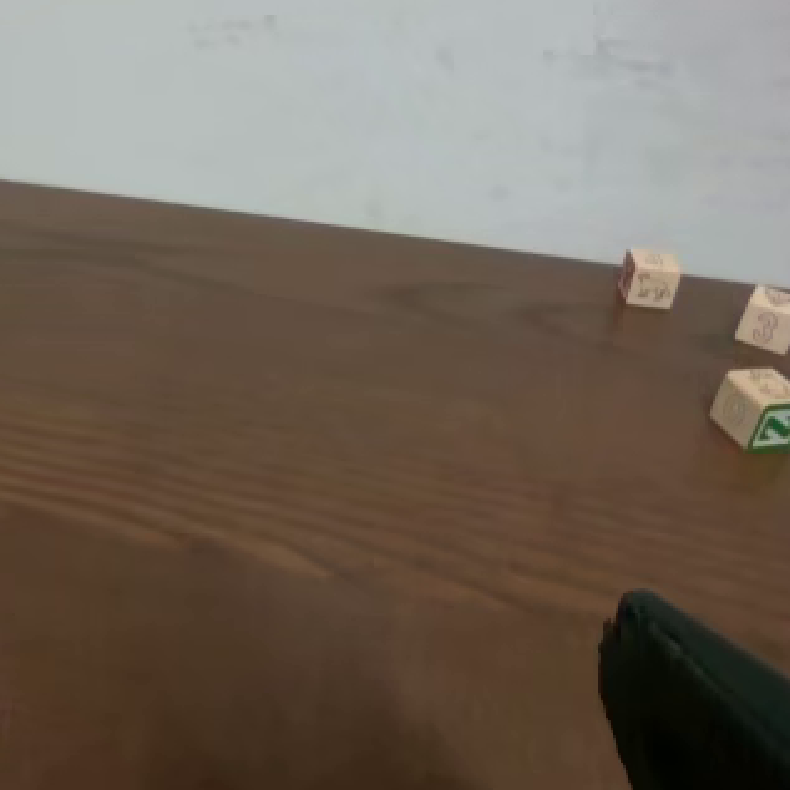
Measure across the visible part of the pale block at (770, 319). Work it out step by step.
True size ≈ 3.6 cm
Opposite edges: (760, 348), (781, 292)
Size in pixels = √((781 − 760)² + (348 − 292)²) = 60 px
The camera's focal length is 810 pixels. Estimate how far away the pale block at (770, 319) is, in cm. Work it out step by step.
Depth = focal length × true size / size in pixels = 810 × 3.6 / 60 = 48.6 cm
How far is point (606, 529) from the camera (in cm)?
35.0
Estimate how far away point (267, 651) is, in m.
0.29
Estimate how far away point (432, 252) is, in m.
0.59
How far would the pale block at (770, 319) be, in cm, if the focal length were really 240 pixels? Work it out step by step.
Depth = focal length × true size / size in pixels = 240 × 3.6 / 60 = 14.4 cm
